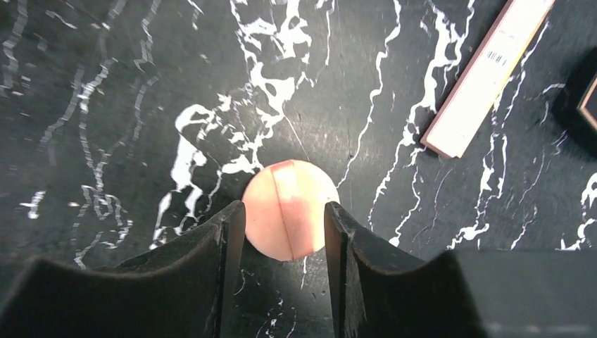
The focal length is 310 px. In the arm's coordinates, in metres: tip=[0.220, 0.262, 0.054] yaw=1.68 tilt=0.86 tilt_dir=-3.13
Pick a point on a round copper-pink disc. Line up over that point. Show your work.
Round copper-pink disc: pixel (292, 190)
Spot straight below the gripper: (279, 201)
Gap right in the picture ≈ 0.008 m
Gap up in the picture ≈ 0.006 m
Picture right, in the arm's axes = (cos(yaw), sin(yaw)) = (cos(1.68), sin(1.68)) = (-0.109, 0.994)
Picture up, in the arm's axes = (-sin(yaw), cos(yaw)) = (-0.994, -0.109)
Move = gap right * picture right + gap up * picture up = 0.008 * (-0.109, 0.994) + 0.006 * (-0.994, -0.109) = (-0.007, 0.007) m
Goal = tip + move = (0.220, 0.262) + (-0.007, 0.007) = (0.213, 0.269) m
Distance to move = sqrt((-0.007)^2 + 0.007^2) = 0.010 m
Already lined up (within 0.02 m)? 0.010 < 0.02, so yes
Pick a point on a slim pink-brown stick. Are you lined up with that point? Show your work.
Slim pink-brown stick: pixel (486, 74)
Spot straight below the gripper: (279, 201)
Gap right in the picture ≈ 0.130 m
Gap up in the picture ≈ 0.077 m
Picture right, in the arm's axes = (cos(yaw), sin(yaw)) = (cos(1.68), sin(1.68)) = (-0.109, 0.994)
Picture up, in the arm's axes = (-sin(yaw), cos(yaw)) = (-0.994, -0.109)
Move = gap right * picture right + gap up * picture up = 0.130 * (-0.109, 0.994) + 0.077 * (-0.994, -0.109) = (-0.091, 0.121) m
Goal = tip + move = (0.220, 0.262) + (-0.091, 0.121) = (0.129, 0.383) m
Distance to move = sqrt((-0.091)^2 + 0.121^2) = 0.151 m
Lined up (within 0.02 m)? 0.151 >= 0.02, so no
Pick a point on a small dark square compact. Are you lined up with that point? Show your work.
Small dark square compact: pixel (581, 105)
Spot straight below the gripper: (279, 201)
Gap right in the picture ≈ 0.200 m
Gap up in the picture ≈ 0.060 m
Picture right, in the arm's axes = (cos(yaw), sin(yaw)) = (cos(1.68), sin(1.68)) = (-0.109, 0.994)
Picture up, in the arm's axes = (-sin(yaw), cos(yaw)) = (-0.994, -0.109)
Move = gap right * picture right + gap up * picture up = 0.200 * (-0.109, 0.994) + 0.060 * (-0.994, -0.109) = (-0.081, 0.192) m
Goal = tip + move = (0.220, 0.262) + (-0.081, 0.192) = (0.139, 0.454) m
Distance to move = sqrt((-0.081)^2 + 0.192^2) = 0.208 m
Lined up (within 0.02 m)? 0.208 >= 0.02, so no
